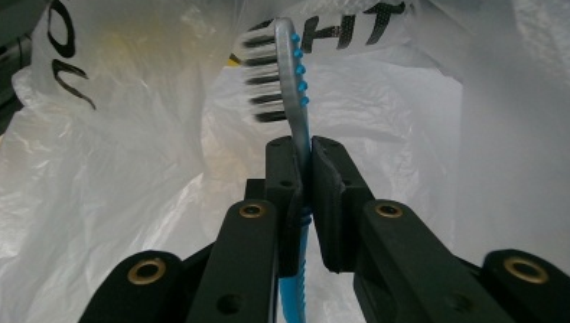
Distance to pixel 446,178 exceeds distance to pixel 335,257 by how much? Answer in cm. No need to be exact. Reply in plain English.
Just about 17 centimetres.
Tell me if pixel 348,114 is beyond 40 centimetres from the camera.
no
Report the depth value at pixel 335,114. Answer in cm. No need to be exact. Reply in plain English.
Depth: 30 centimetres.
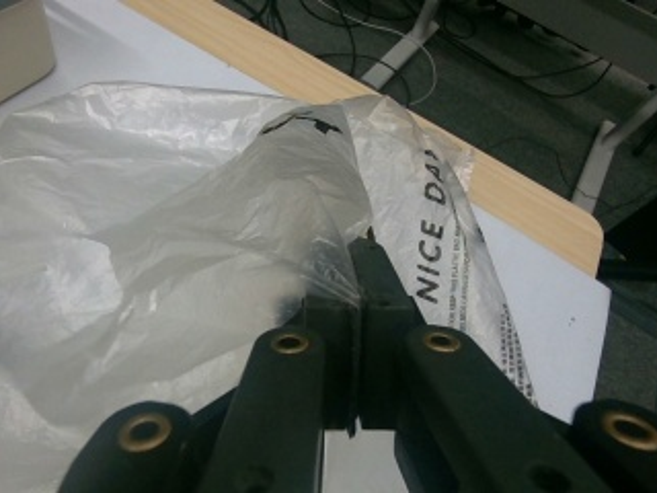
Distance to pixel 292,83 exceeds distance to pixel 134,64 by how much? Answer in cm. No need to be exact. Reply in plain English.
Just about 6 centimetres.
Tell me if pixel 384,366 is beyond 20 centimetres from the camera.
no
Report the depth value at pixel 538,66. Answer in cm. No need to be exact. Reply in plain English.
Depth: 176 centimetres.
